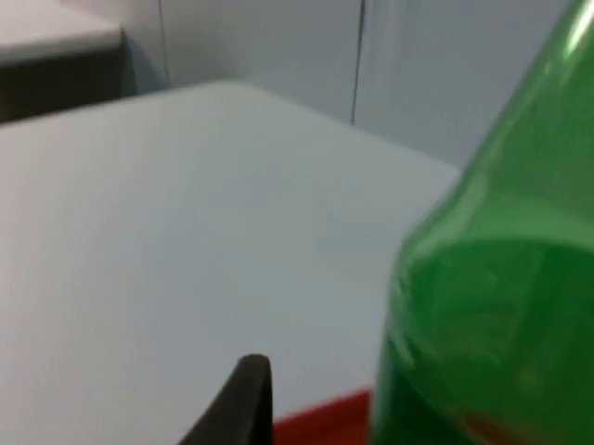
How far is it from the red tray at (x=320, y=422) over to the point at (x=124, y=69)? In millimeters, please. 859 mm
am i right that the point at (x=124, y=69) is further from camera than the red tray at (x=320, y=422) yes
The point at (x=143, y=291) closer than the point at (x=66, y=110)? yes
What's the camera depth reading for the point at (x=27, y=47)? In millimeters, please. 833 mm
What's the distance between the point at (x=196, y=25) and the point at (x=143, y=291)? In millimeters, please. 518 mm
